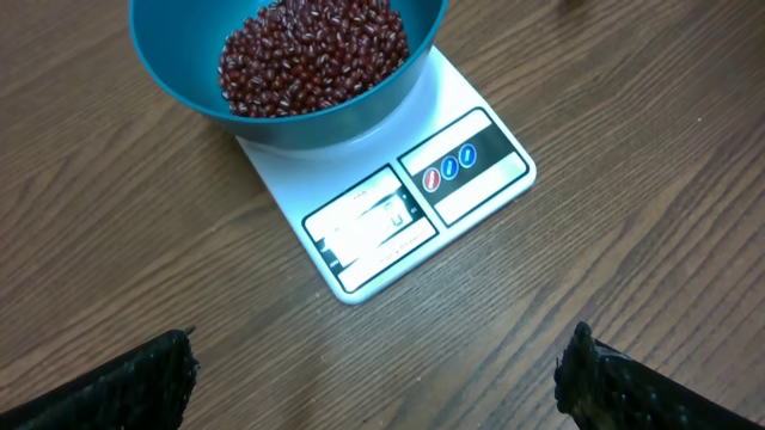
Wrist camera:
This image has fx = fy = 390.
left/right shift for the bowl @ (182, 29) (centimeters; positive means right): -12
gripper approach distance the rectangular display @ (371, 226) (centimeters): 14
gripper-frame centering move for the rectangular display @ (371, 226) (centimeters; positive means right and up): (-1, -4)
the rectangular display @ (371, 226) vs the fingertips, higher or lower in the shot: higher
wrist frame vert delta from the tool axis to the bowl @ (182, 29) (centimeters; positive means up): +7
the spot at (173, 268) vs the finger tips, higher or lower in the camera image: higher
